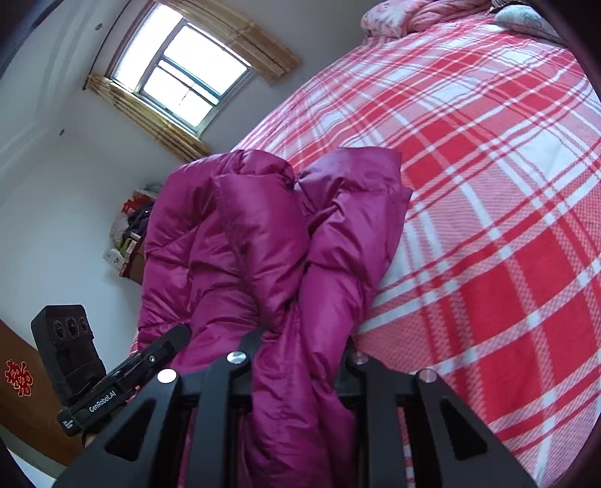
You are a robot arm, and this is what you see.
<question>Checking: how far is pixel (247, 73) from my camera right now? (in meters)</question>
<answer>1.576 meters</answer>
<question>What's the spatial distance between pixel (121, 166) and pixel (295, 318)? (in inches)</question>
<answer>129.4 inches</answer>
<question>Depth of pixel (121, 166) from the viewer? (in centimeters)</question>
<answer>219.4 centimeters</answer>
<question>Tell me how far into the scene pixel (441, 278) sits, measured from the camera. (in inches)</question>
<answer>4.6 inches</answer>
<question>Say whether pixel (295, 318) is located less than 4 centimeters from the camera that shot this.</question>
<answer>no</answer>
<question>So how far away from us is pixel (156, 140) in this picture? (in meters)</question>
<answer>1.915 meters</answer>
